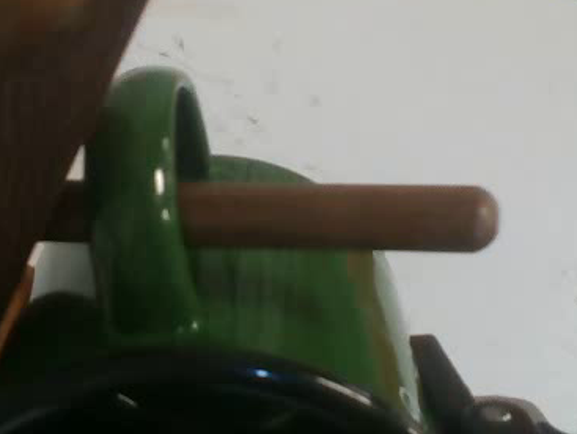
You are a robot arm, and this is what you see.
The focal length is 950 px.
Please determine whether the point at (470, 73) is closer to the camera than the low peg seen at (348, 219).
[A] Yes
[B] No
-> B
What's the depth of the point at (264, 143) in this frame?
[A] 0.37 m
[B] 0.73 m
-> A
Estimate how far from the lens the point at (409, 5) is.
[A] 0.47 m
[B] 0.69 m
-> A
quick q: the point at (151, 231) under 0.2 m from the cam?
[A] No
[B] Yes
-> B
What distance is the point at (431, 60) from the camera at?
[A] 0.26 m
[B] 0.46 m
[C] 0.15 m
[D] 0.81 m
-> B
